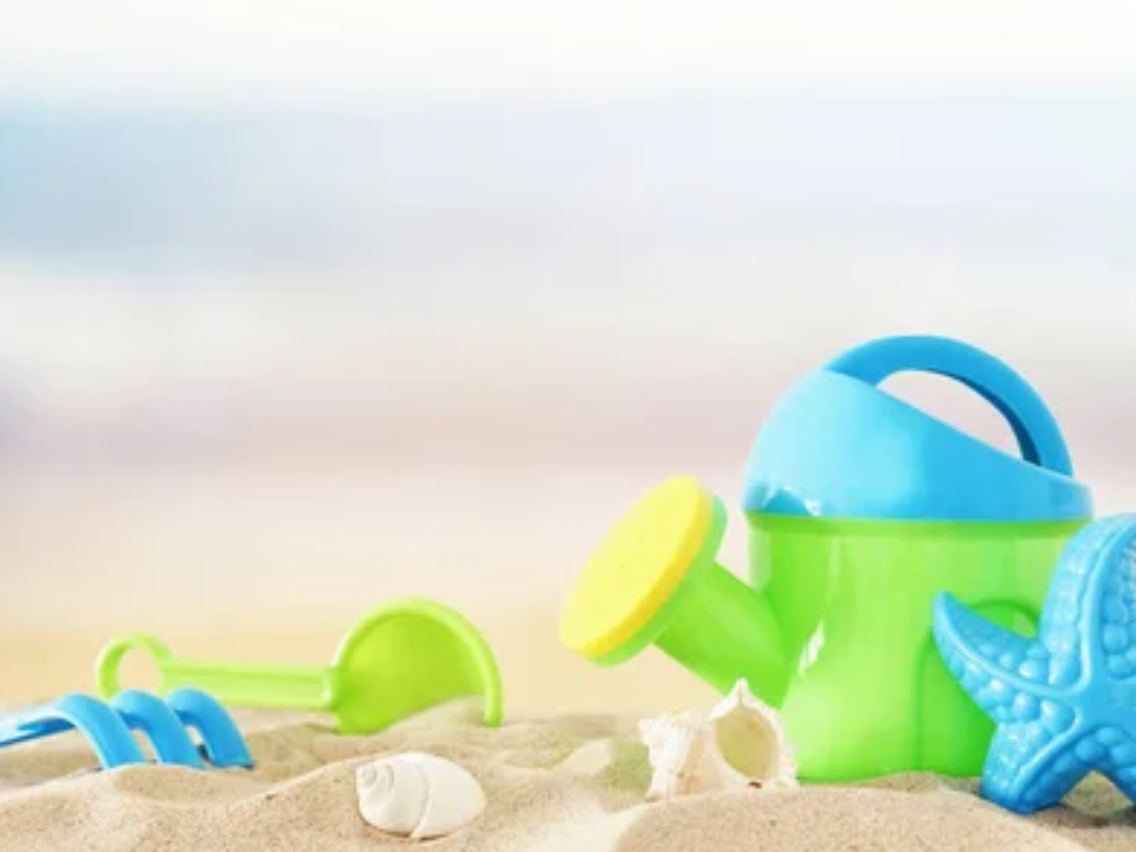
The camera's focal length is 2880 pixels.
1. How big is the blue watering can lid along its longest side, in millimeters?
Somewhere around 108 millimeters.
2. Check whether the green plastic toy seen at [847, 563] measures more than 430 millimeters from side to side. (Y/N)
N
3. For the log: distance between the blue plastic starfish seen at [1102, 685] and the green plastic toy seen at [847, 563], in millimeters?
That's roughly 106 millimeters.
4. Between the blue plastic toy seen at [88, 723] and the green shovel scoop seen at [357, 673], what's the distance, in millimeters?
It's about 164 millimeters.
